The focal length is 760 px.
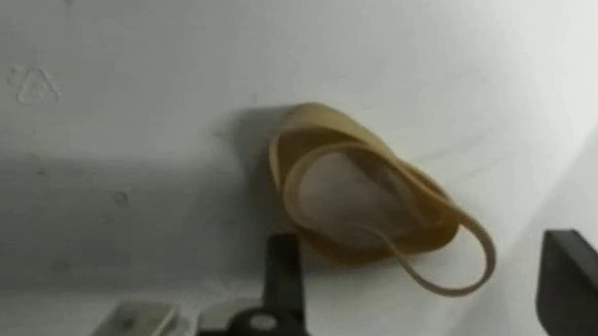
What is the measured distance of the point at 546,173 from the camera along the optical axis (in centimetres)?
19.2

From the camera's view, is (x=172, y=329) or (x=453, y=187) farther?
(x=453, y=187)

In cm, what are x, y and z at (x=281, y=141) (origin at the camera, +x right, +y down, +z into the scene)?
(-0.4, -0.6, 18.0)

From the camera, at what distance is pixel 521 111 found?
188 mm

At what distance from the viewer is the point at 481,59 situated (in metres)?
0.18

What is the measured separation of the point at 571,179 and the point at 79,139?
124 mm

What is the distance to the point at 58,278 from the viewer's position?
0.20 metres

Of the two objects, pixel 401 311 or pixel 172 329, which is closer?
pixel 172 329

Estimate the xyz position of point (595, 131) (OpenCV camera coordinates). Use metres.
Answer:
(0.073, -0.009, 0.189)

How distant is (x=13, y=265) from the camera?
0.20 metres

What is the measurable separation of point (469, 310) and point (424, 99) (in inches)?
2.29

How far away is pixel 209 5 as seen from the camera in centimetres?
18.2

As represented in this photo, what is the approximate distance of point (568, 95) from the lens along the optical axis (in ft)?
0.61

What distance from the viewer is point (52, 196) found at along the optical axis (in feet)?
0.63

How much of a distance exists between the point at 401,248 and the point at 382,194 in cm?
1.5

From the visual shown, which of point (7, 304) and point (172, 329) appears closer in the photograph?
point (172, 329)

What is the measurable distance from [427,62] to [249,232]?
62mm

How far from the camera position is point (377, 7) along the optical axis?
18.2 cm

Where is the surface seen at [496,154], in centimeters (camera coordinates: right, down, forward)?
(4.9, -0.3, 19.1)

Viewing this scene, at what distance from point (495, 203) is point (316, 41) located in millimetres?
61

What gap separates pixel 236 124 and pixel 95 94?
0.115ft
